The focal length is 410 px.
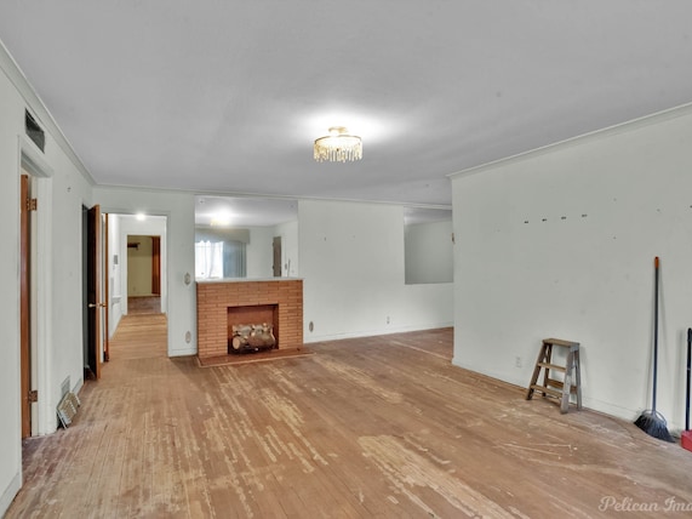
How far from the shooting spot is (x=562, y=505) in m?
2.21

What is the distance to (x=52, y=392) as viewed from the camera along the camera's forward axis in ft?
10.4

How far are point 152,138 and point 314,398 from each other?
2.76 meters

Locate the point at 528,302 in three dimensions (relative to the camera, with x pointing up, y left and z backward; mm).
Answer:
(-442, -1881, -4233)

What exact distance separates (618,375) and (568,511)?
5.65ft

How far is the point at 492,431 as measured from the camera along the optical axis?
10.4 feet

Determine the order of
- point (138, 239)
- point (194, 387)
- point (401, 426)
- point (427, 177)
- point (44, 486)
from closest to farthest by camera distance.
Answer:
1. point (44, 486)
2. point (401, 426)
3. point (194, 387)
4. point (427, 177)
5. point (138, 239)

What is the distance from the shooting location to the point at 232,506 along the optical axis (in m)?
2.22

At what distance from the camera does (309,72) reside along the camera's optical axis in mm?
2293

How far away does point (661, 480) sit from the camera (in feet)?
8.02

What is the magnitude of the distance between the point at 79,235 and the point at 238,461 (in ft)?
9.81

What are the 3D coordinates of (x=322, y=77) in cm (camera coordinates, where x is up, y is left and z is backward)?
(104, 13, -236)

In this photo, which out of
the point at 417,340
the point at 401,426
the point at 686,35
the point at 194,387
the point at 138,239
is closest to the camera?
the point at 686,35

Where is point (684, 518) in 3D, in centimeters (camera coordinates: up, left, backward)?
(-132, -172, -210)

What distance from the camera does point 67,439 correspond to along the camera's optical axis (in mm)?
3060

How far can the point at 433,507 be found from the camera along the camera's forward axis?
2190 mm

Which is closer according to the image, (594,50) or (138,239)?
(594,50)

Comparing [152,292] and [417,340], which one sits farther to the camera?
[152,292]

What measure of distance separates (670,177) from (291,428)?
348cm

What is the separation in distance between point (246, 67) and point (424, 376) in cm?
370

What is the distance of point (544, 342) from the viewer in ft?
12.6

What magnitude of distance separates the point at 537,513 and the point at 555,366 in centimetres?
181
